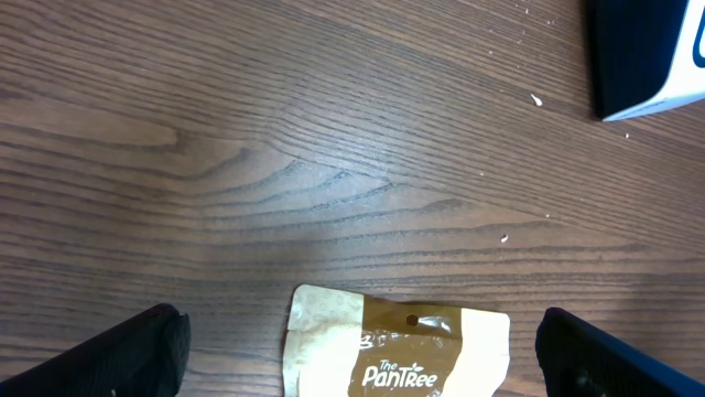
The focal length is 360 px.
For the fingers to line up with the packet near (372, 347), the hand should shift 1.2 centimetres to the right.
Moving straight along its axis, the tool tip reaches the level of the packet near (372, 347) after 8.3 centimetres.
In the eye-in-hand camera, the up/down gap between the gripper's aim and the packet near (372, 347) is 10.3 centimetres down.
